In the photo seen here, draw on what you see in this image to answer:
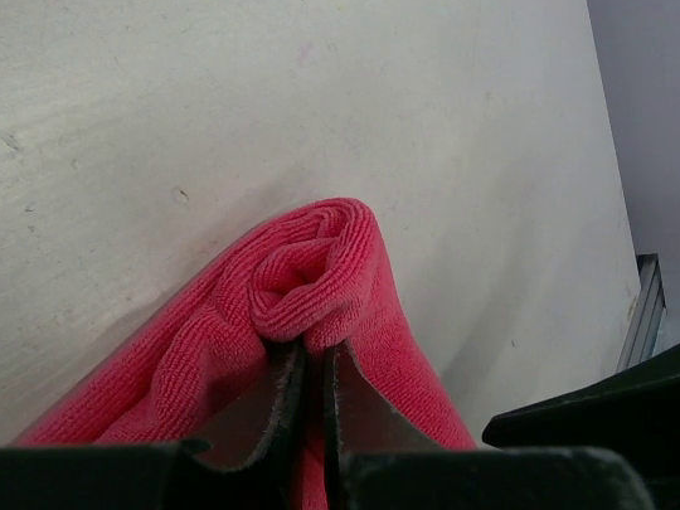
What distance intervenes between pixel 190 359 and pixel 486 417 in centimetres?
19.6

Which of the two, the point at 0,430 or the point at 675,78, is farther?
the point at 675,78

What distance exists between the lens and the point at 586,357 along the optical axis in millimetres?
394

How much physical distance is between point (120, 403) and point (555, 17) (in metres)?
0.405

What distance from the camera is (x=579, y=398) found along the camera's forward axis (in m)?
0.174

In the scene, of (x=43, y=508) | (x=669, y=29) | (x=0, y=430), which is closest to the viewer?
(x=43, y=508)

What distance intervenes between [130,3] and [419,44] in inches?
5.59

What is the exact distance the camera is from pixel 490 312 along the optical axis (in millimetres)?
271

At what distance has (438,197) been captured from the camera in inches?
9.33

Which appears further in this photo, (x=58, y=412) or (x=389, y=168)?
(x=389, y=168)

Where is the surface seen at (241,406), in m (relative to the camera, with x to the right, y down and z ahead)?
(-0.019, 0.028, 0.092)

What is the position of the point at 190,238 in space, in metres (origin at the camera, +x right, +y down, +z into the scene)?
(-0.042, -0.005, 0.139)

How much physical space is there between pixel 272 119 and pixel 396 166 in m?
0.069

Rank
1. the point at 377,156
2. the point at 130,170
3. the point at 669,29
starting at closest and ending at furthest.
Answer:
the point at 130,170, the point at 377,156, the point at 669,29

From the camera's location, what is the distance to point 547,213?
0.342 meters

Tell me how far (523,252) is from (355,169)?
16.3 centimetres

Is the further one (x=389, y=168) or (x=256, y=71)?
(x=389, y=168)

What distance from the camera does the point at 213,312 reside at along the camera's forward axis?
12.7cm

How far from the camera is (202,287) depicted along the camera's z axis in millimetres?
134

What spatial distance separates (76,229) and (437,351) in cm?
16.5

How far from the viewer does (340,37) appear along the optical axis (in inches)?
7.51

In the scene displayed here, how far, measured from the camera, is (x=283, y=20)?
170 mm

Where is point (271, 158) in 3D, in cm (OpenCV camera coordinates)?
(-2.3, -3.2, 16.3)
